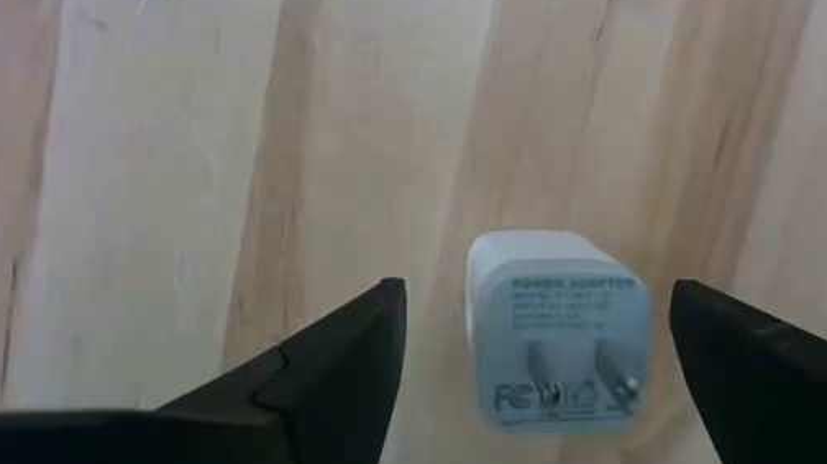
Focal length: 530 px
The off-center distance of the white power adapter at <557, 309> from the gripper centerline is 1 millimetre to the right.
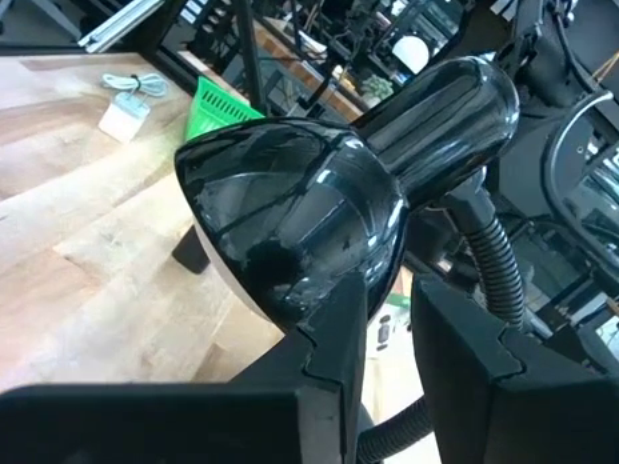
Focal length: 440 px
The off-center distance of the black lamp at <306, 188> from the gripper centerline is 32 millimetres to the left.
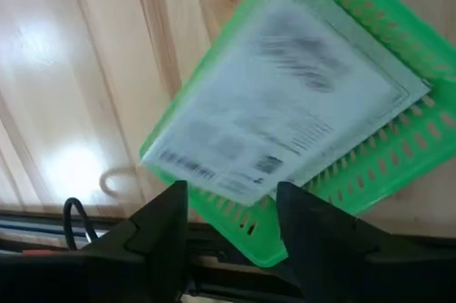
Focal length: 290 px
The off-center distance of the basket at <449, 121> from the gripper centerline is 105 millimetres to the right.
